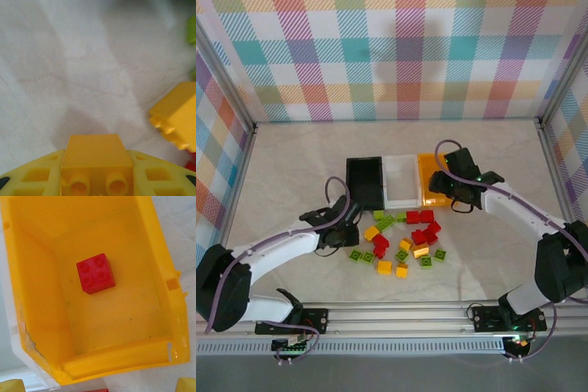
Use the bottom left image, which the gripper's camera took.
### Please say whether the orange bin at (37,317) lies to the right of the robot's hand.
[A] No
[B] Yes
[A]

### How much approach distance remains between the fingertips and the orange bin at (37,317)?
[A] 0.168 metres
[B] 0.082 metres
[B]

